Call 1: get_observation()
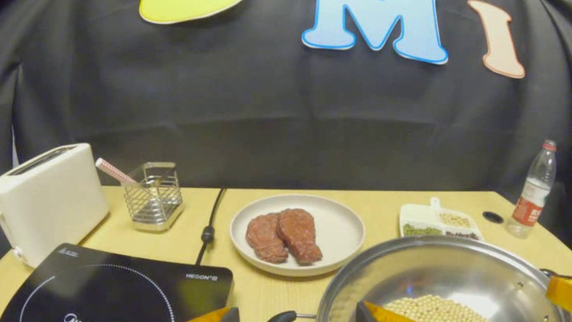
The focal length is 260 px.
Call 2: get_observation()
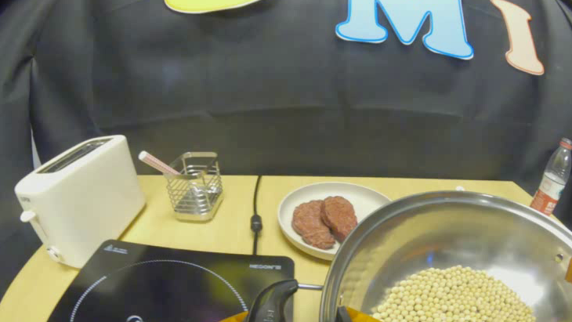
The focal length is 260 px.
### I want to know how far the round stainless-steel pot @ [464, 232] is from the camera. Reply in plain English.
The camera is separated from the round stainless-steel pot @ [464, 232] by 200 mm.

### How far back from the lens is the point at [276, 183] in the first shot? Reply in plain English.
The scene depth at the point at [276, 183] in the first shot is 637 mm.

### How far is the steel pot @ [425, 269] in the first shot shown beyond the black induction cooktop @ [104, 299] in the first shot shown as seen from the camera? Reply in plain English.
The extra depth of the steel pot @ [425, 269] in the first shot shown over the black induction cooktop @ [104, 299] in the first shot shown is 72 mm.

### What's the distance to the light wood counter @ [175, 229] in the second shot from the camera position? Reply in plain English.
The light wood counter @ [175, 229] in the second shot appears at a camera distance of 415 mm.

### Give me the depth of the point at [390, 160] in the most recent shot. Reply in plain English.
The point at [390, 160] in the most recent shot appears at a camera distance of 628 mm.

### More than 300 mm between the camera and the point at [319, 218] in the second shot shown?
yes

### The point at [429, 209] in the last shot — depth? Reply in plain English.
The distance from the camera to the point at [429, 209] in the last shot comes out to 200 mm.

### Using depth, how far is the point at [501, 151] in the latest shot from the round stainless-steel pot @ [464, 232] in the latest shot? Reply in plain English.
From the point at [501, 151] in the latest shot to the round stainless-steel pot @ [464, 232] in the latest shot it is 637 mm.

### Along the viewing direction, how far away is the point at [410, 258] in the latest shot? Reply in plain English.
Measured from the camera, the point at [410, 258] in the latest shot is 199 mm away.

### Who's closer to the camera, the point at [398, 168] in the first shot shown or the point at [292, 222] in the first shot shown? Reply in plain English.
Of the point at [398, 168] in the first shot shown and the point at [292, 222] in the first shot shown, nearest the camera position is the point at [292, 222] in the first shot shown.

